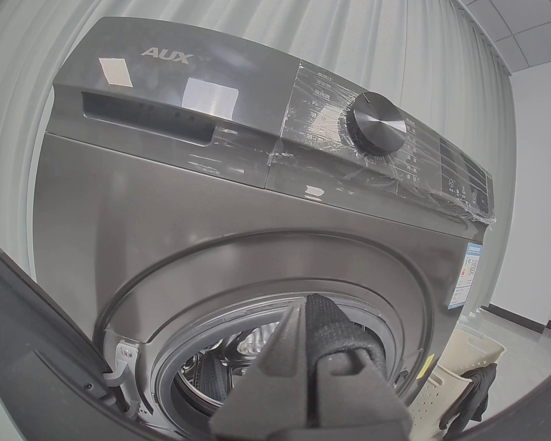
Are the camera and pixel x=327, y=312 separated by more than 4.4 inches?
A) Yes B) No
B
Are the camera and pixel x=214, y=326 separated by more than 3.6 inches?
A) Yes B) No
A
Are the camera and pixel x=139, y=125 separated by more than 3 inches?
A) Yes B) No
A
